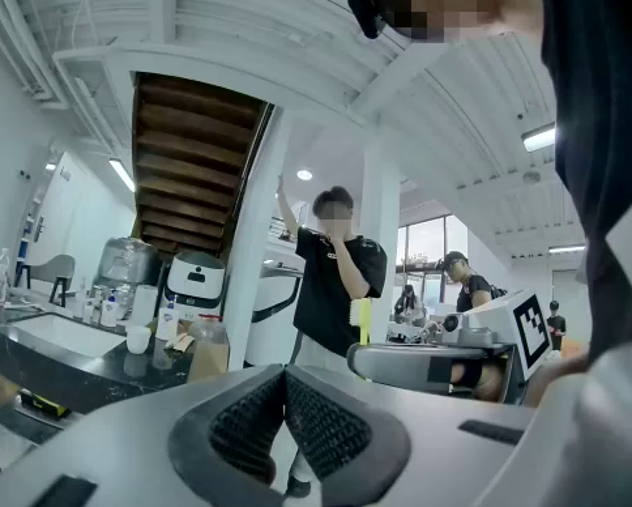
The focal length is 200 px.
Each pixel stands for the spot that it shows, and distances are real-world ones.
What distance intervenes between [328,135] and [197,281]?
196.3 centimetres

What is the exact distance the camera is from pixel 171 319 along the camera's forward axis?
0.682 metres

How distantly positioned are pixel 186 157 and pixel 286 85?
1327 millimetres

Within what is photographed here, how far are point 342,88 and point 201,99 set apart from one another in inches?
50.04

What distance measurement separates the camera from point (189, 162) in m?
1.820

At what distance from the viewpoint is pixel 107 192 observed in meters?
2.397

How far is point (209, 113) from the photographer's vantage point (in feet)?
4.980

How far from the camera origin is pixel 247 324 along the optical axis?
3.723 ft

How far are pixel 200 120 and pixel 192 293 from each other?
1685 mm

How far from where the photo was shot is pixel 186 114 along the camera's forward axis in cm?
144.5

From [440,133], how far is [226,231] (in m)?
2.818

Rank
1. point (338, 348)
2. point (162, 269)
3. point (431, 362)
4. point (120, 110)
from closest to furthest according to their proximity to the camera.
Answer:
point (431, 362)
point (338, 348)
point (120, 110)
point (162, 269)

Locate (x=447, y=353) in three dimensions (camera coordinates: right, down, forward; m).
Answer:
(0.102, 0.073, 0.130)

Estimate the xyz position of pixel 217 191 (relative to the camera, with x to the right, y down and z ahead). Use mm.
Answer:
(-1173, -777, 2149)

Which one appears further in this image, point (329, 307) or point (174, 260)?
point (174, 260)

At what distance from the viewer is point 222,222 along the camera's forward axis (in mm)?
2370

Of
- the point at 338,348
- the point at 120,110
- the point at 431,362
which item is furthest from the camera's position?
the point at 120,110

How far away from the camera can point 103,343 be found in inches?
17.95

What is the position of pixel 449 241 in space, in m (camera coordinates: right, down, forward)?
(4.167, -0.414, 5.740)

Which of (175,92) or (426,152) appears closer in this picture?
(175,92)

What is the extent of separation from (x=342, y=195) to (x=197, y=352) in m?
1.251

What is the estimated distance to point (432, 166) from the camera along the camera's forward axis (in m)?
2.127

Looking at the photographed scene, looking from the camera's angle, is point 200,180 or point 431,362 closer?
point 431,362
